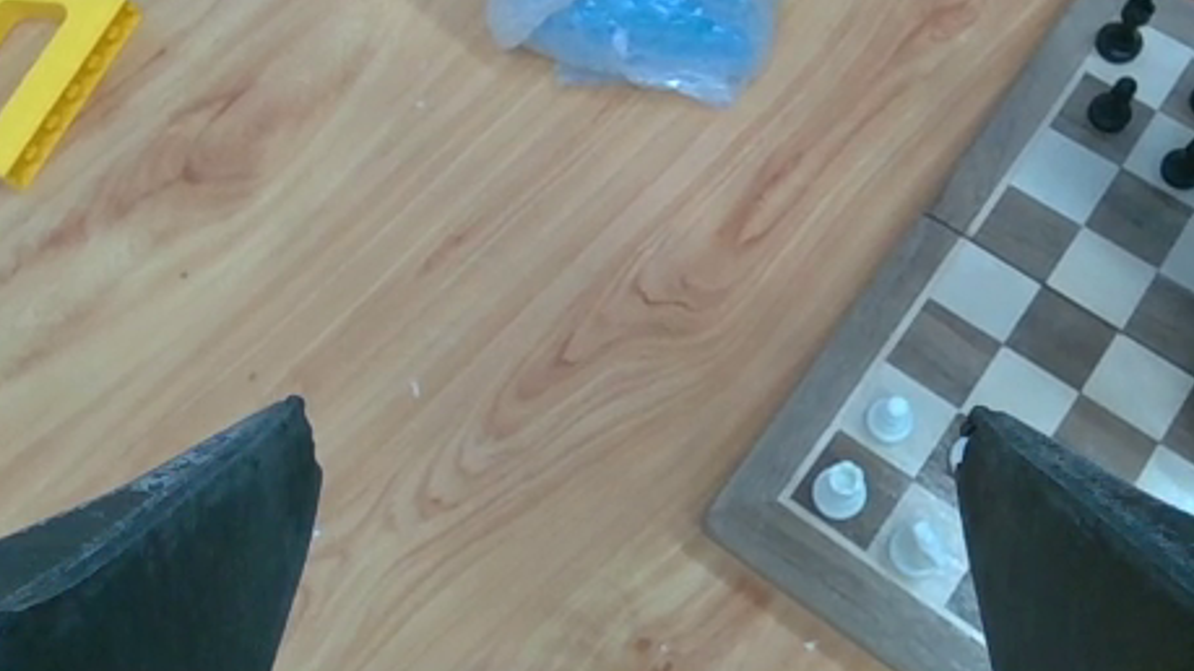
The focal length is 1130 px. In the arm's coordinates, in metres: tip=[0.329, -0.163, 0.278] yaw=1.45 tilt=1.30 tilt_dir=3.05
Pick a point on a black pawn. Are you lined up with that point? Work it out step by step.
Black pawn: at (1119, 35)
Spot straight below the gripper: (711, 651)
Gap right in the picture ~ 0.164 m
Gap up in the picture ~ 0.224 m
Picture right, in the arm's axes = (cos(yaw), sin(yaw)) = (cos(1.45), sin(1.45)) = (0.121, 0.993)
Picture up, in the arm's axes = (-sin(yaw), cos(yaw)) = (-0.993, 0.121)
Move = gap right * picture right + gap up * picture up = 0.164 * (0.121, 0.993) + 0.224 * (-0.993, 0.121) = (-0.203, 0.190) m
New position = tip + move = (0.329, -0.163) + (-0.203, 0.190) = (0.126, 0.027) m
Distance to move = sqrt((-0.203)**2 + 0.190**2) = 0.278 m
Lined up (within 0.02 m)? 0.278 >= 0.02, so no
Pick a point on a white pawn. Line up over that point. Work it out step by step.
White pawn: at (836, 490)
Spot straight below the gripper: (711, 651)
Gap right in the picture ~ 0.044 m
Gap up in the picture ~ 0.049 m
Picture right, in the arm's axes = (cos(yaw), sin(yaw)) = (cos(1.45), sin(1.45)) = (0.121, 0.993)
Picture up, in the arm's axes = (-sin(yaw), cos(yaw)) = (-0.993, 0.121)
Move = gap right * picture right + gap up * picture up = 0.044 * (0.121, 0.993) + 0.049 * (-0.993, 0.121) = (-0.043, 0.050) m
New position = tip + move = (0.329, -0.163) + (-0.043, 0.050) = (0.286, -0.113) m
Distance to move = sqrt((-0.043)**2 + 0.050**2) = 0.066 m
Lined up already (within 0.02 m)? 0.066 >= 0.02, so no
